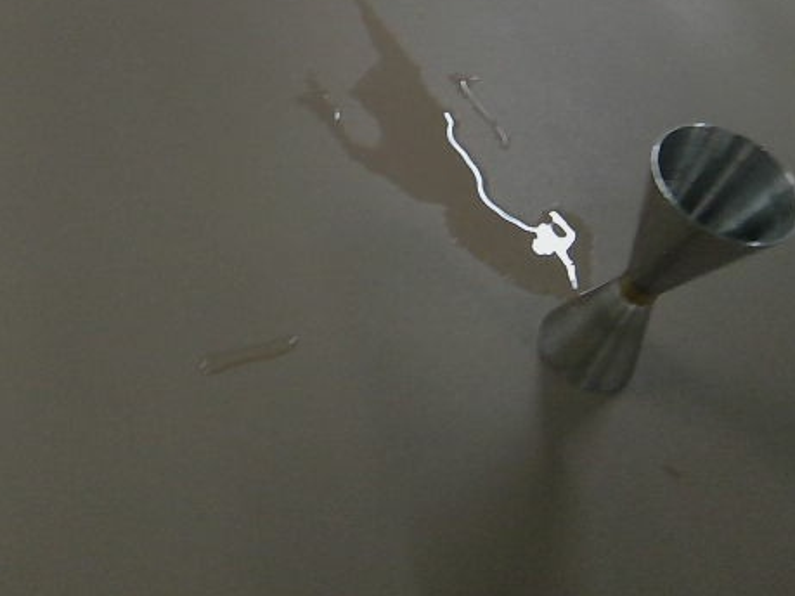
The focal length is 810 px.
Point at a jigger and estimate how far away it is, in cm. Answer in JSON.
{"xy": [702, 229], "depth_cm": 25.2}
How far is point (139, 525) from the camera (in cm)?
26.8
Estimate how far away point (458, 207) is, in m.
0.360
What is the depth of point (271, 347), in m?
0.310
